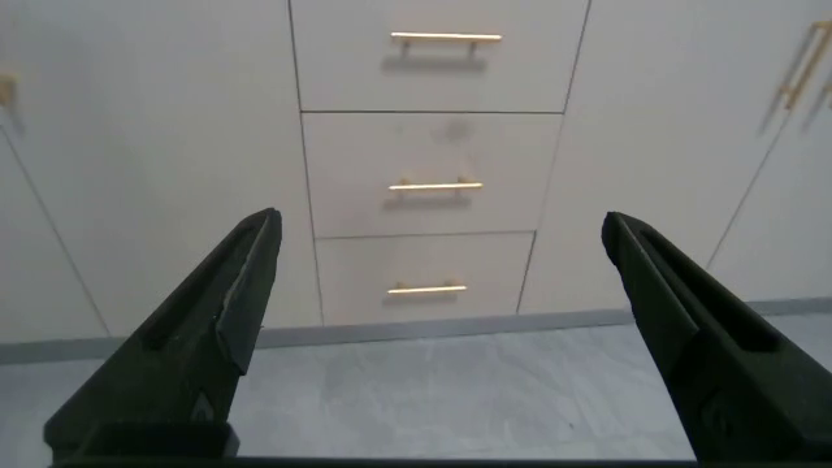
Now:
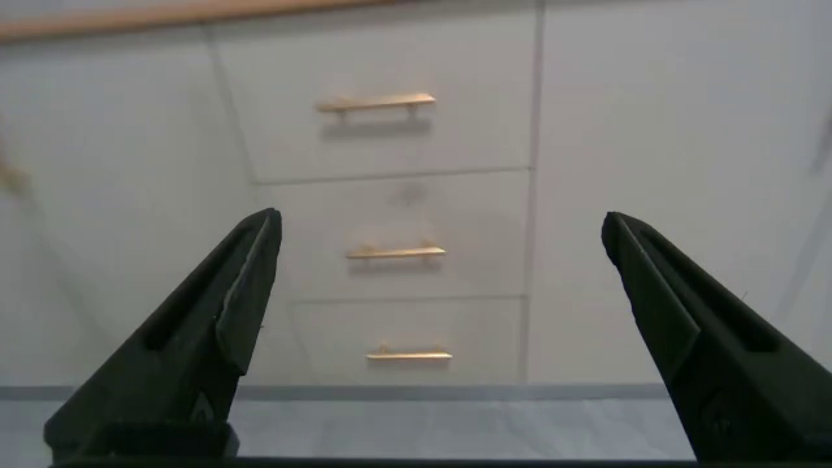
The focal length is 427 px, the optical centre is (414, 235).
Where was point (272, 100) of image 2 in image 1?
[339, 24]
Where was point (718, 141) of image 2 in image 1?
[701, 96]
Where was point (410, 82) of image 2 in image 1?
[476, 20]
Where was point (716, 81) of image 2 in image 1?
[709, 46]
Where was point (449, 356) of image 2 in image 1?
[463, 288]
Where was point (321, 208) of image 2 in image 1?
[367, 141]
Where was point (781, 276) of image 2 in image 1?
[721, 211]
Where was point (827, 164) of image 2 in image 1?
[765, 121]
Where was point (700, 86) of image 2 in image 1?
[697, 49]
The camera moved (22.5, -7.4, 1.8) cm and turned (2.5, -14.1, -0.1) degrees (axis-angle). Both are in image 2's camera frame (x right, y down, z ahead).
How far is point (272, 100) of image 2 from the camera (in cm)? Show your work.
Match in image 1: (339, 24)
Lens distortion: small
With the camera's turn undone = (339, 24) rotated by (-2.5, 14.1, 0.1) degrees = (446, 49)
Parallax in x = 446 - 272 = 174 px
Pixels from centre = 446 - 414 = 32 px
Depth = (focal length * move right - pixels from centre * move ahead) / parallax = (427 * 22.5 - 32 * 1.8) / 174 = (9607.5 - 57.6) / 174 = 9549.9 / 174 = 54.9 cm
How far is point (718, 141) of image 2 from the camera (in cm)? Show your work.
Match in image 1: (701, 96)
Lens distortion: small
With the camera's turn undone = (701, 96) rotated by (-2.5, 14.1, 0.1) degrees = (882, 87)
Parallax in x = 882 - 718 = 164 px
Pixels from centre = 882 - 414 = 468 px
Depth = (focal length * move right - pixels from centre * move ahead) / parallax = (427 * 22.5 - 468 * 1.8) / 164 = (9607.5 - 842.4) / 164 = 8765.1 / 164 = 53.4 cm
